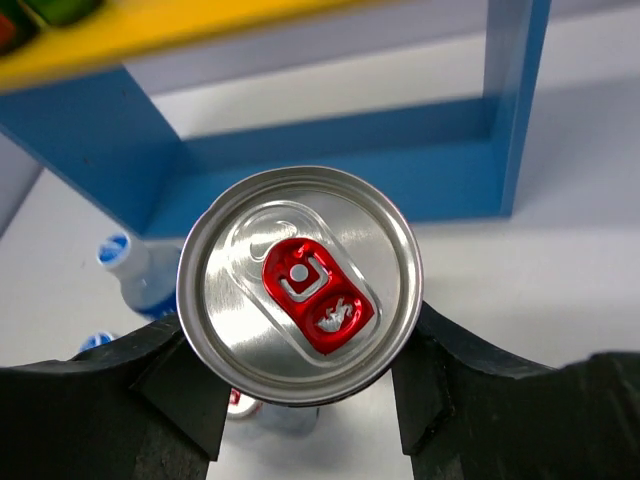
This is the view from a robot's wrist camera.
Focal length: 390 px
depth of point (380, 462)
34.9 centimetres

depth of point (263, 129)
62.4 centimetres

depth of point (76, 46)
33.1 centimetres

depth of point (464, 205)
45.3 centimetres

depth of point (112, 371)
6.2 centimetres

depth of point (153, 439)
7.4 centimetres

how far point (501, 137) from point (153, 439)
40.7 centimetres

